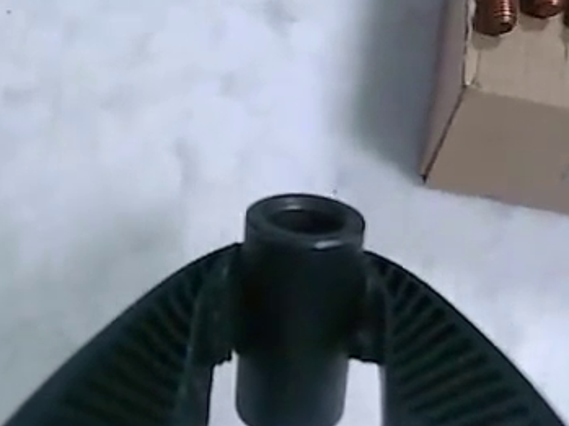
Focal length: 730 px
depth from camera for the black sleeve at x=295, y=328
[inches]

4.8

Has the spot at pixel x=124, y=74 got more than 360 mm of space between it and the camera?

No

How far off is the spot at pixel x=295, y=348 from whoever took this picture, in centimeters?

12.4

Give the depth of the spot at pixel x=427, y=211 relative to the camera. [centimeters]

20.6

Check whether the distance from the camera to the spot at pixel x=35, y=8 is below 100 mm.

No

